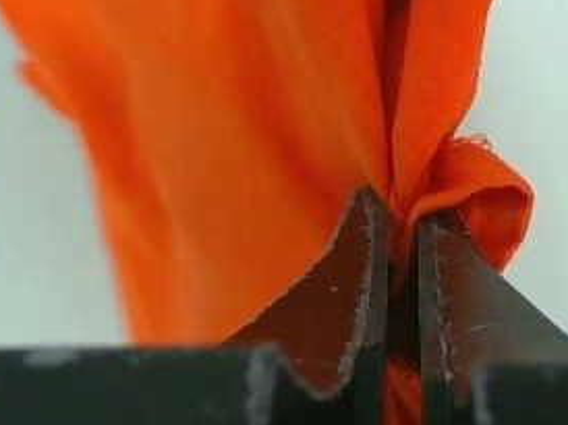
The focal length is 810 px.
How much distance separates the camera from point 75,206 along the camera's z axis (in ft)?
1.047

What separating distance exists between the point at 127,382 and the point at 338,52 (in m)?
0.106

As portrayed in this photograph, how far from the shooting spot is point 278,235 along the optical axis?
0.160 meters

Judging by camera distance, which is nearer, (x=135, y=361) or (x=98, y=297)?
(x=135, y=361)

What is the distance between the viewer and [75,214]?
320 millimetres

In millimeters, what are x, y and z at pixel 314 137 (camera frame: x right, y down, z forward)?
(6, -14, 150)

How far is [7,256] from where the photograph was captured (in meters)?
0.321

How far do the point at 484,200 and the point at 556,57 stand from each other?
0.675ft

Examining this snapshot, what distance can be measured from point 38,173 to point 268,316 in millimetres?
245

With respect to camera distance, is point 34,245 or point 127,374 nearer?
point 127,374

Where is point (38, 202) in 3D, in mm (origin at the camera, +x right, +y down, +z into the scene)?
(-89, -5, 319)

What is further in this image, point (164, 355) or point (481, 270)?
point (481, 270)

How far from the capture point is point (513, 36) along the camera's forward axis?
0.311 meters

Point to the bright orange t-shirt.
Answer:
(260, 7)

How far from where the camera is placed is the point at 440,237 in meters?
0.115

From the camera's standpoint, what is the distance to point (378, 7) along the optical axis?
0.447 feet

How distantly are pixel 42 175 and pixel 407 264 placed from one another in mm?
234

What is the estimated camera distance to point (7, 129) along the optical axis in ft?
1.040
